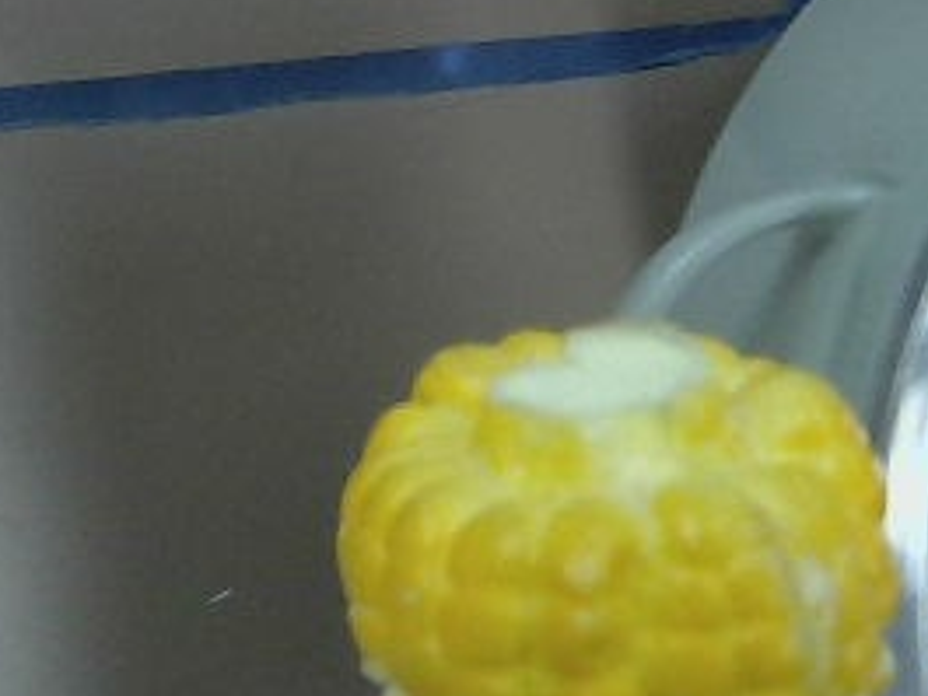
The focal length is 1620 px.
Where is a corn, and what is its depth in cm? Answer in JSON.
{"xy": [614, 561], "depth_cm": 11.7}
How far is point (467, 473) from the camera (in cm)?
12.6
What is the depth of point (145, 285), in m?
0.34
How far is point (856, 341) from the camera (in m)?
0.24
